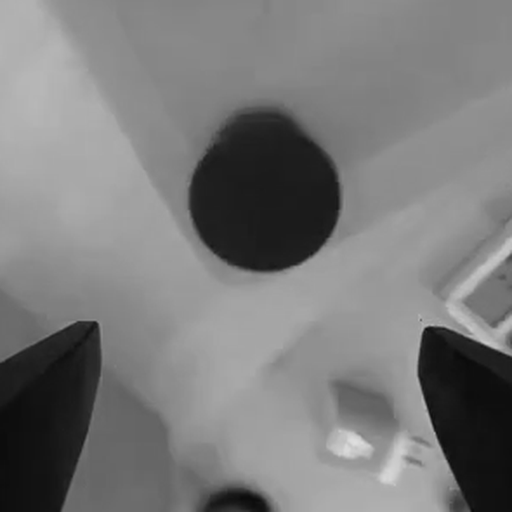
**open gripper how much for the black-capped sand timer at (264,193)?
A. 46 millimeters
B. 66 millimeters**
A

